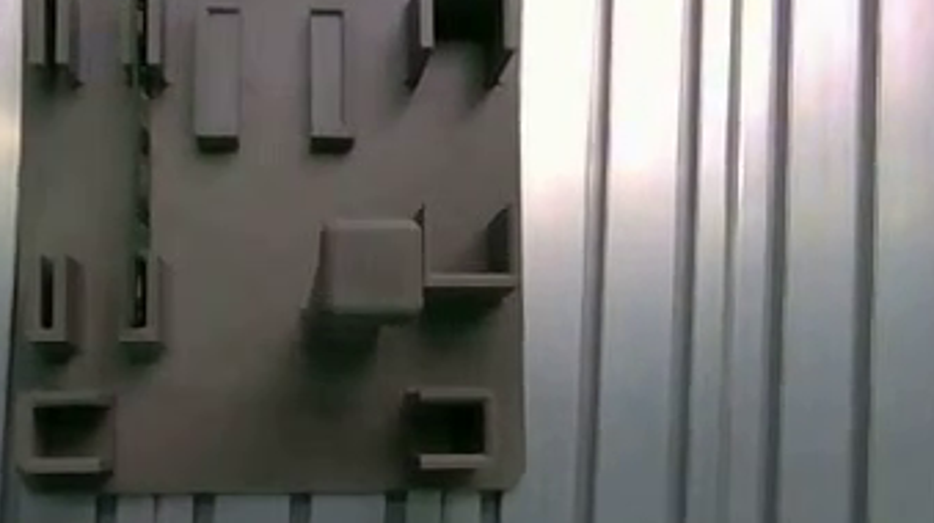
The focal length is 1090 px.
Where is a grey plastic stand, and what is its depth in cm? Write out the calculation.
Position in the image: (274, 194)
Edge pixels: (20, 231), (519, 231)
Apparent size = 519 - 20 = 499 px
Physical size ≈ 20.1 cm
Depth = focal length * physical size / apparent size = 1090 * 20.1 / 499 = 43.9 cm
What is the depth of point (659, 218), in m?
0.467
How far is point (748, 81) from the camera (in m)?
0.472
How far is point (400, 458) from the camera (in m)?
0.449
